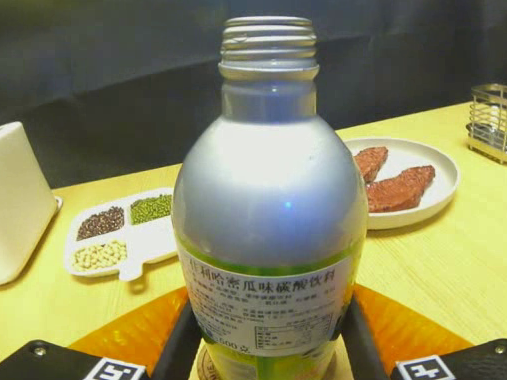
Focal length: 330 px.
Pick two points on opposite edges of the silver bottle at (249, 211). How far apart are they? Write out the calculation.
True span ~ 5.8 cm
Endpoints: (174, 227), (363, 188)
Span in pixels = sqrt((363 - 174)**2 + (227 - 188)**2) = 193 px
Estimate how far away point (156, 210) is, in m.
0.38
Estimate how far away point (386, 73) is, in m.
0.69
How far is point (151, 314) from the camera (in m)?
0.11
